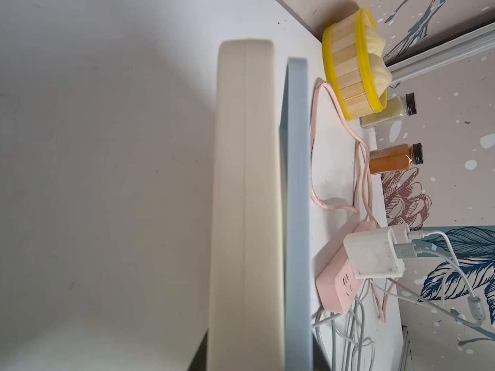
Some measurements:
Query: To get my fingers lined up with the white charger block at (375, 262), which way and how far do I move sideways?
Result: Right by 15.5 cm
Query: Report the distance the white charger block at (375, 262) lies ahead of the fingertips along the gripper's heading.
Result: 16.3 cm
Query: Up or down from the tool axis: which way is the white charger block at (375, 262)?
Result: Down
